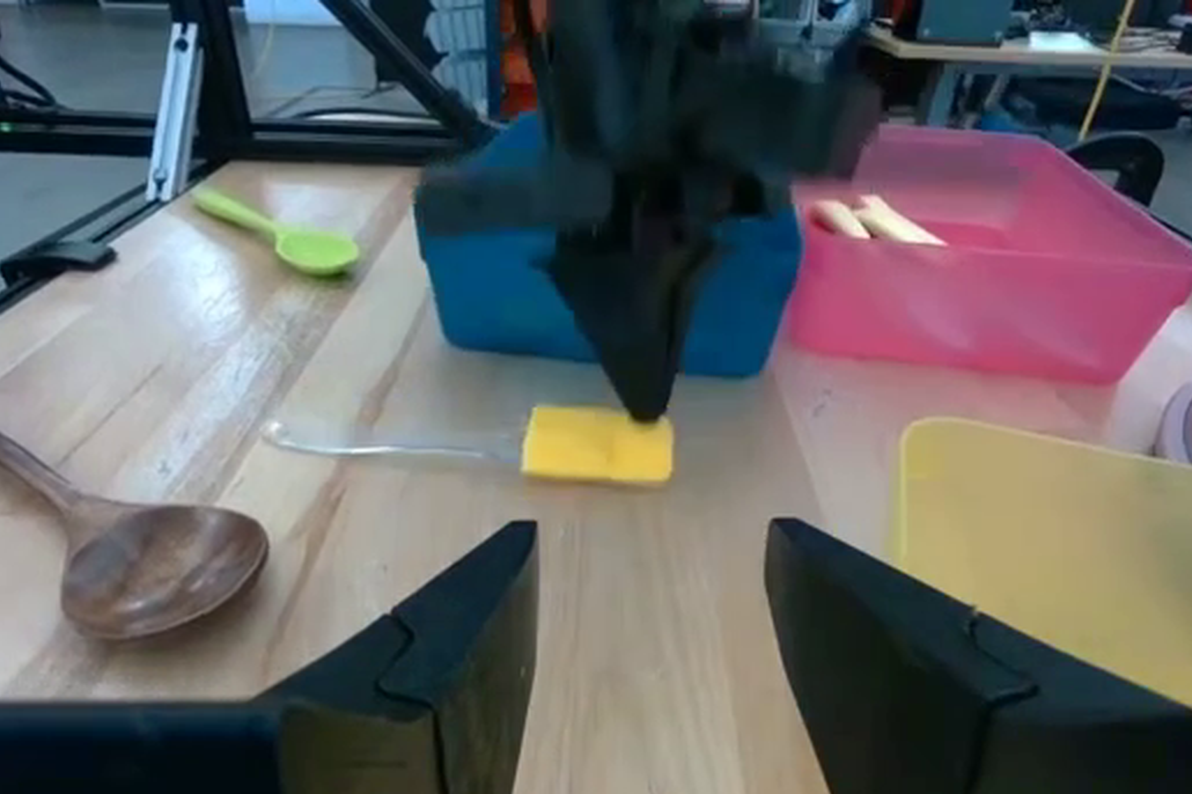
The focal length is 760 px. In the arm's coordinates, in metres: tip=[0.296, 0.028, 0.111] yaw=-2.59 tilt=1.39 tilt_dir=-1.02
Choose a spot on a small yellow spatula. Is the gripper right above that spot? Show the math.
Small yellow spatula: at (602, 447)
Spot straight below the gripper: below the image
Offset right in the image: about -0.001 m
Offset up in the image: about 0.182 m
Image right, in the arm's axes = (cos(yaw), sin(yaw)) = (cos(-2.59), sin(-2.59)) = (-0.852, -0.524)
Image up, in the arm's axes = (-sin(yaw), cos(yaw)) = (0.524, -0.852)
Move = offset right * image right + offset up * image up = -0.001 * (-0.852, -0.524) + 0.182 * (0.524, -0.852) = (0.096, -0.155) m
New position = tip + move = (0.296, 0.028) + (0.096, -0.155) = (0.392, -0.127) m
Length of the move = sqrt(0.096^2 + (-0.155)^2) = 0.182 m
Lined up (within 0.02 m)? 0.182 >= 0.02, so no
